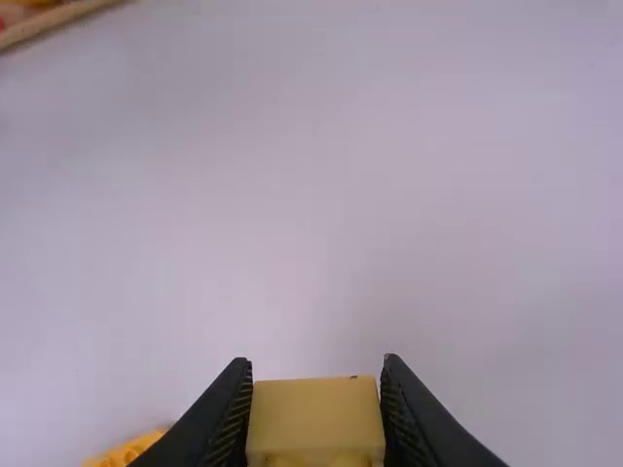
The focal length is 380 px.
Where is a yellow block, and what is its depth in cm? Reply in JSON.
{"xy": [316, 413], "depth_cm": 8.8}
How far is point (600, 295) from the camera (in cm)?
21.2
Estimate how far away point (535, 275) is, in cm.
21.8
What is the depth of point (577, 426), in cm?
19.7
